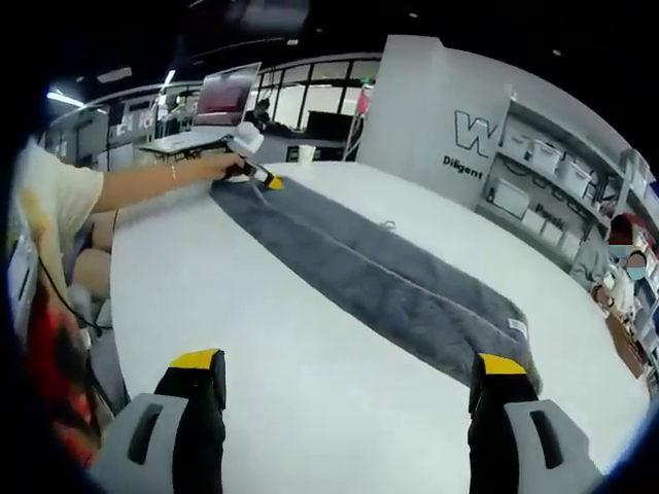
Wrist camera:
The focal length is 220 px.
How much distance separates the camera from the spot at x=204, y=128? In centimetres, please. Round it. Close to 56 centimetres.
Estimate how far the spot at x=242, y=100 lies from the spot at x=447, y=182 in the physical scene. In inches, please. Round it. I'd say 98 inches.
